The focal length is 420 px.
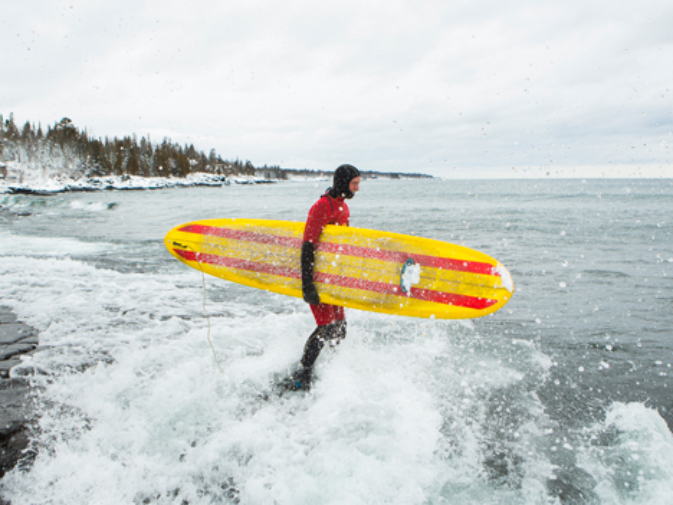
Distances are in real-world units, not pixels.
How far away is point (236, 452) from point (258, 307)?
4222mm

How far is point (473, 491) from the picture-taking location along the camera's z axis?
3124mm

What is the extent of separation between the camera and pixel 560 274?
10.7m

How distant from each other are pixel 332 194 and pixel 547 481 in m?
2.99

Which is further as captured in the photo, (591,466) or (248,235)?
(248,235)

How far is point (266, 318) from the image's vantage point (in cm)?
672

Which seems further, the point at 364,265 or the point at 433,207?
the point at 433,207

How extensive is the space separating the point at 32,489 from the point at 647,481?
4527mm

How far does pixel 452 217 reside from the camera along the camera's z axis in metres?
26.8

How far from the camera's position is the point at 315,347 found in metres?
4.22

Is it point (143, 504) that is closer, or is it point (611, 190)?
point (143, 504)

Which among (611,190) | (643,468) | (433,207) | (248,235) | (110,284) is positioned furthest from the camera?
(611,190)

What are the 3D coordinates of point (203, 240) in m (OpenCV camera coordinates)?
(-1.87, -0.16, 5.84)

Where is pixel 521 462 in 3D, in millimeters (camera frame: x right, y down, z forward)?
(1531, 1746, 3474)

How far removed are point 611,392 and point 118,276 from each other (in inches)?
359

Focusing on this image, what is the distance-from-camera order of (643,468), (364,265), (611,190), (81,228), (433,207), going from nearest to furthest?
(643,468)
(364,265)
(81,228)
(433,207)
(611,190)

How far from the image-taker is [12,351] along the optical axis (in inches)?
178

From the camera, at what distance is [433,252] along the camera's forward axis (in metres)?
4.88

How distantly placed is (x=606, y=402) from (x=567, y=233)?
15.8m

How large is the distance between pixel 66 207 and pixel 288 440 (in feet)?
134

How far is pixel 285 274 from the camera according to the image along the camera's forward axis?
5.10m

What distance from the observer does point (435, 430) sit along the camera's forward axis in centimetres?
374

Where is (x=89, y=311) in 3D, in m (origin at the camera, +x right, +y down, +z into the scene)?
(-3.83, 0.92, 6.42)
